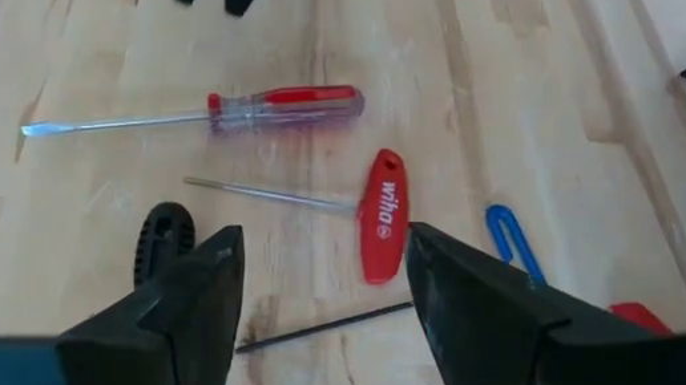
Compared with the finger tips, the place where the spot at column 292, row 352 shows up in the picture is lower.
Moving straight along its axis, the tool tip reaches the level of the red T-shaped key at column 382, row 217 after 0.110 m.
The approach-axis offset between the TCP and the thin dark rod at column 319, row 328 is 0.079 m.
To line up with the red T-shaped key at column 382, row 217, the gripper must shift right.
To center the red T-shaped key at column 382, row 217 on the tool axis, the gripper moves 0.042 m right and 0.048 m down.
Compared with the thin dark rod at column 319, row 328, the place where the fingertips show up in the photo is higher.
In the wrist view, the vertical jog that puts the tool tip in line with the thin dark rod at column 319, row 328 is 0.095 m down.
